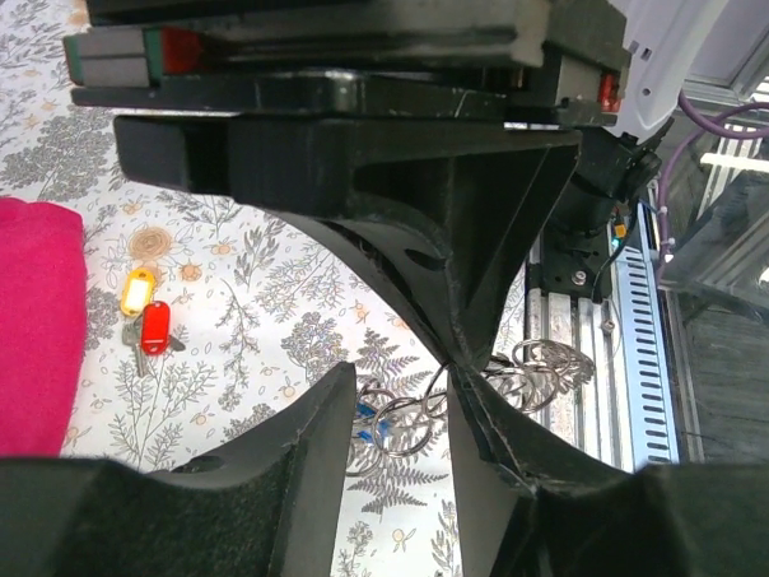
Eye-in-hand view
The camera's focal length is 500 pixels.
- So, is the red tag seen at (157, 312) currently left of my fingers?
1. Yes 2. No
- 1
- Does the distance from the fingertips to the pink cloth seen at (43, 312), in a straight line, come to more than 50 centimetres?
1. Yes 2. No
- 2
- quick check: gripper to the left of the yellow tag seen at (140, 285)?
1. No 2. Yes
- 1
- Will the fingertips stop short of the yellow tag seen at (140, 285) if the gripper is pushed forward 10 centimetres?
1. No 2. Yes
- 2
